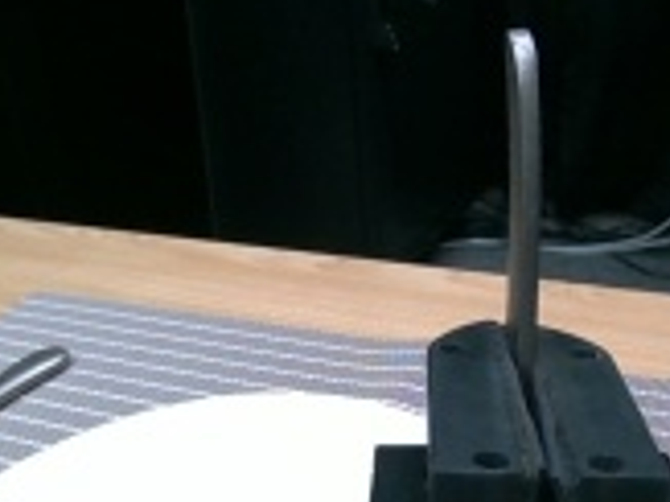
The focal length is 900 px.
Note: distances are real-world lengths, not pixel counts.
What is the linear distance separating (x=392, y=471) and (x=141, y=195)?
1.51 meters

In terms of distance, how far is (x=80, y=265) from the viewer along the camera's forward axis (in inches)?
20.70

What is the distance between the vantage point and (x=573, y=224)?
202.8cm

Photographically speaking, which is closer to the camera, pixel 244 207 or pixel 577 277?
pixel 244 207

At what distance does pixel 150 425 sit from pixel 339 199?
1.26 meters

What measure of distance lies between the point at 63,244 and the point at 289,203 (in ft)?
3.40

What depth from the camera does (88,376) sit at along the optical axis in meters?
0.41

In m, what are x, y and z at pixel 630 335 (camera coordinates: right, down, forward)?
(0.132, 0.037, 0.384)

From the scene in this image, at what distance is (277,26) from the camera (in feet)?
4.83

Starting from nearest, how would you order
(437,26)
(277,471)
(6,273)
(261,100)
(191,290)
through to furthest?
(277,471) < (191,290) < (6,273) < (261,100) < (437,26)

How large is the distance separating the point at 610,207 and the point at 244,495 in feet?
6.00

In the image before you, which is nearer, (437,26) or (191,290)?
(191,290)

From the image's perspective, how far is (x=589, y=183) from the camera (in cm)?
200.9

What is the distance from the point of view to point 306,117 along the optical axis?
1.53 m

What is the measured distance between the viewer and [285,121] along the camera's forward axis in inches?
60.12

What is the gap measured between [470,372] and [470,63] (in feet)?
6.27

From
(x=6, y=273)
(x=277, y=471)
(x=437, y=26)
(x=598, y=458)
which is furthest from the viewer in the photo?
(x=437, y=26)

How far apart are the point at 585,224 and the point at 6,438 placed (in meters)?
1.80

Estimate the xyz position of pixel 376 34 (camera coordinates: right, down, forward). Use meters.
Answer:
(0.072, -0.348, 1.497)

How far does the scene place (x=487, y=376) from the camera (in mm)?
93

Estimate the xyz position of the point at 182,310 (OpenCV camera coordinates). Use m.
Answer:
(-0.074, 0.030, 0.455)

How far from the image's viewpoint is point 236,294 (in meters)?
0.47

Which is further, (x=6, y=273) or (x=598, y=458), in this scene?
(x=6, y=273)
